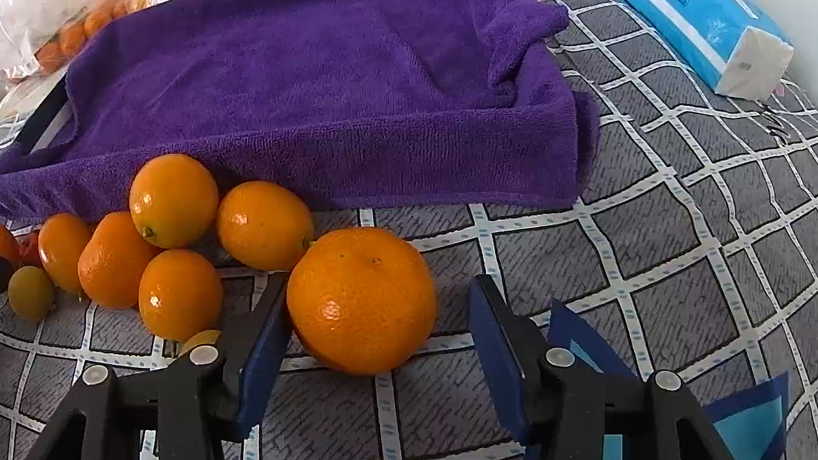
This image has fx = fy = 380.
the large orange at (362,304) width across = 4.0 cm.
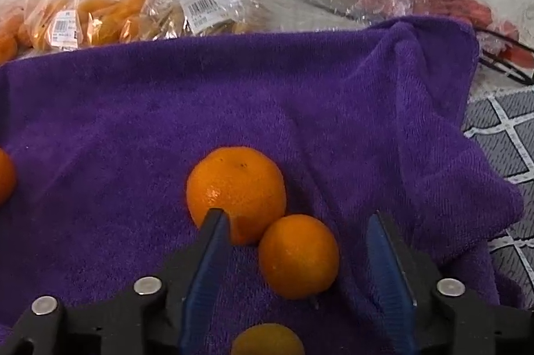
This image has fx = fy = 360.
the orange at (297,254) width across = 3.0 cm.
